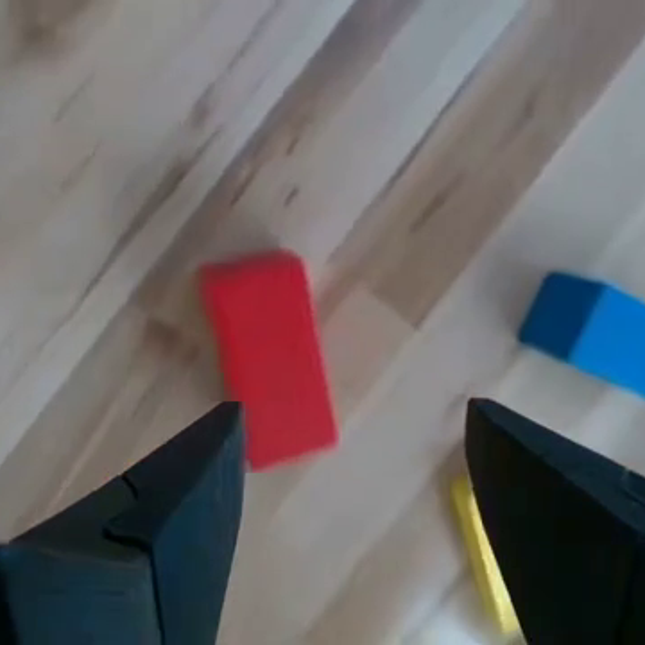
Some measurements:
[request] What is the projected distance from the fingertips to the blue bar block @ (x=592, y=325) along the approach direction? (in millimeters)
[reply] 86 millimeters.
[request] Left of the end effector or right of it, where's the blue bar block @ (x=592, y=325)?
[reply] Right.
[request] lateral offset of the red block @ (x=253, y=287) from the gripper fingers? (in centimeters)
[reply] Left by 2.6 centimeters.
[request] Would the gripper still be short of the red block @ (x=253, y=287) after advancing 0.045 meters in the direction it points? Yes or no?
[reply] Yes.
